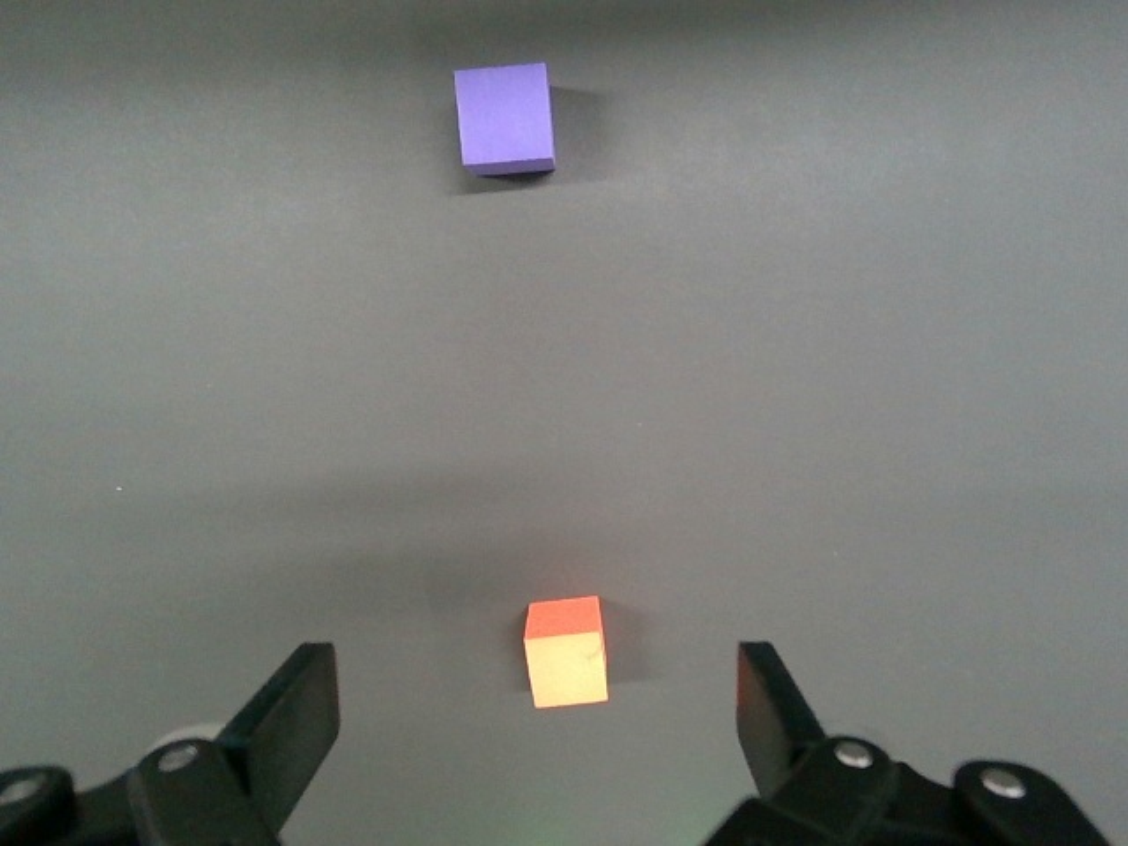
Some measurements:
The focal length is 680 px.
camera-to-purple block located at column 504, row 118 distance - 45 cm
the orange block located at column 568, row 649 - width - 6 cm
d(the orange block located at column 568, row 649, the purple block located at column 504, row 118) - 39 cm
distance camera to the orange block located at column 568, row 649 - 53 cm
